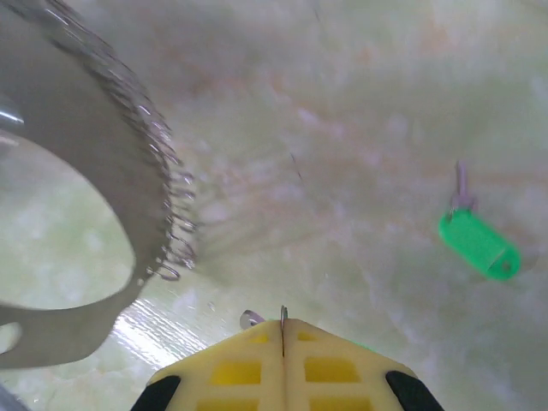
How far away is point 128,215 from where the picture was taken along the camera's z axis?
23.0cm

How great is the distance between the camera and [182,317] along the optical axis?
209 millimetres

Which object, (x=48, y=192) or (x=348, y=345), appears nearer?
(x=348, y=345)

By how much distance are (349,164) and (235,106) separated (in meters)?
0.090

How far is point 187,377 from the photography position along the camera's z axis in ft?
0.208

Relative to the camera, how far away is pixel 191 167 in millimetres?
231

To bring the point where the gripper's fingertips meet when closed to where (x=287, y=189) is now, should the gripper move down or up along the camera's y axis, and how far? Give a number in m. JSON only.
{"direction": "up", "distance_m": 0.047}

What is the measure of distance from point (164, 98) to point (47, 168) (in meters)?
0.104

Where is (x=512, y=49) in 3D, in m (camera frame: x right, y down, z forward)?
(0.152, -0.101, 0.213)

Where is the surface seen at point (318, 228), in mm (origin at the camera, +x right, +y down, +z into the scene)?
(26, 14, 207)

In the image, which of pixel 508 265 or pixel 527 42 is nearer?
pixel 508 265

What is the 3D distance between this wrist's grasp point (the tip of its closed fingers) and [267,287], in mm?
112

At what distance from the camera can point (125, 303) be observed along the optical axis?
21.6 centimetres

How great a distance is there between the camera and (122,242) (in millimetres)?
227

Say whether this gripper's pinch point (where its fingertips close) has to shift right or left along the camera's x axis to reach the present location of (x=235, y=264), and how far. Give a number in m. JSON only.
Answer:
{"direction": "left", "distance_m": 0.027}

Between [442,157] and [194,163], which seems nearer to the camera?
[442,157]

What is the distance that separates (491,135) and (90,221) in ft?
0.890

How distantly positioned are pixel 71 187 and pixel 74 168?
0.015m

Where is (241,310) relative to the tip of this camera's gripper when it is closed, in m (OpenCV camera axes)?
(-0.023, 0.027, 0.111)

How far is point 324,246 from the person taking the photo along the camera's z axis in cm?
20.4

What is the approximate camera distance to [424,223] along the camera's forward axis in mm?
198

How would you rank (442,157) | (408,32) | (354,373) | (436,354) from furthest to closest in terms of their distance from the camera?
(408,32), (442,157), (436,354), (354,373)

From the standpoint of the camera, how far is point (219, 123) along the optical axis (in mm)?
235

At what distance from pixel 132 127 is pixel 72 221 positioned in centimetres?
8.0

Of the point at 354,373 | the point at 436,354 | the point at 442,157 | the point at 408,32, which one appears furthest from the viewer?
the point at 408,32

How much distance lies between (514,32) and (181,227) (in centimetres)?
25.2

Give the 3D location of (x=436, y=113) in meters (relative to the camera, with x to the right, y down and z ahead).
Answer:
(0.102, -0.059, 0.211)
